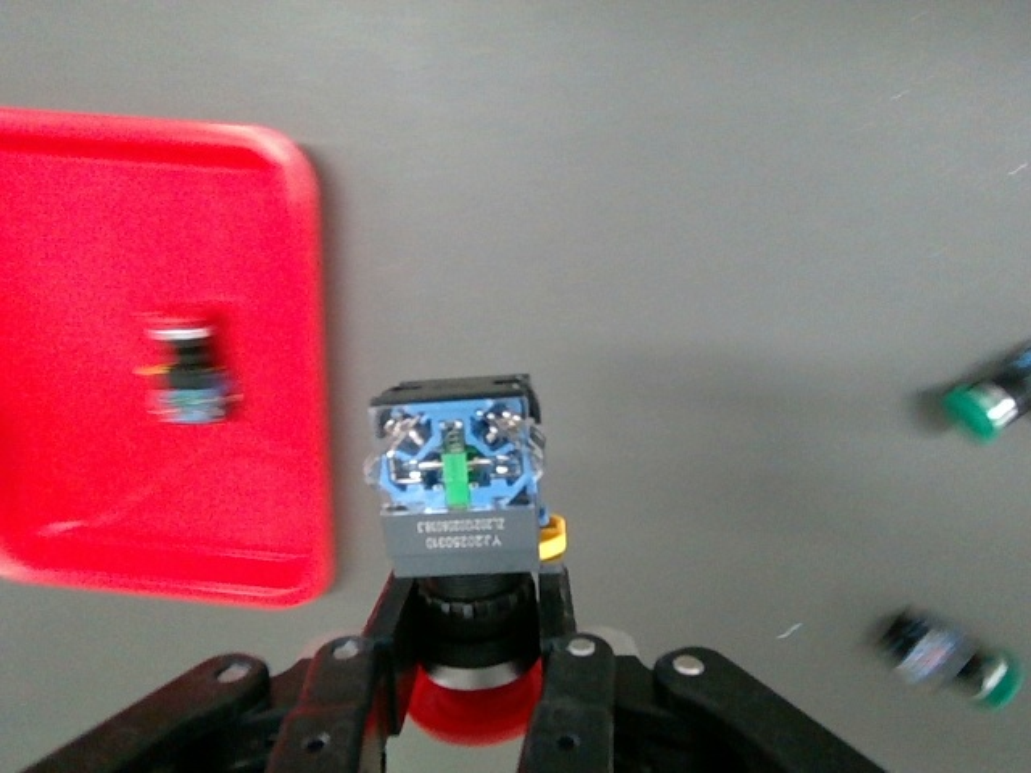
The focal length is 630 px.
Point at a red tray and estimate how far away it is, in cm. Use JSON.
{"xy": [97, 242], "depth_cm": 41.2}
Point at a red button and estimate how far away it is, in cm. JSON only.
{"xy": [459, 483], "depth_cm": 12.8}
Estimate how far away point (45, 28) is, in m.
0.374
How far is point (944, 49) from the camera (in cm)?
34.6
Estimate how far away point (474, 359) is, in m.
0.423
